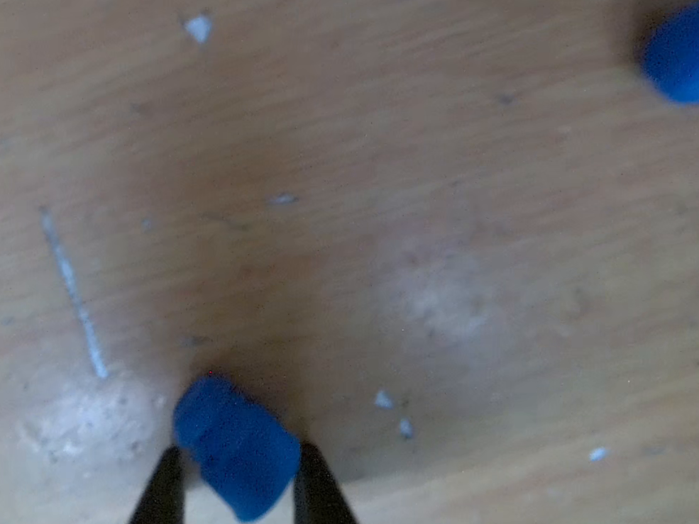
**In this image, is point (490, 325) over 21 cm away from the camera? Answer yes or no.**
No.

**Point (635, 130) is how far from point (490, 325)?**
4 cm.

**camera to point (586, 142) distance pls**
9 cm.

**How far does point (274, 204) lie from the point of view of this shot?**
8 cm.

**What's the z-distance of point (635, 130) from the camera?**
9 cm.

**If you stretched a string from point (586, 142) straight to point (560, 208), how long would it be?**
1 cm.

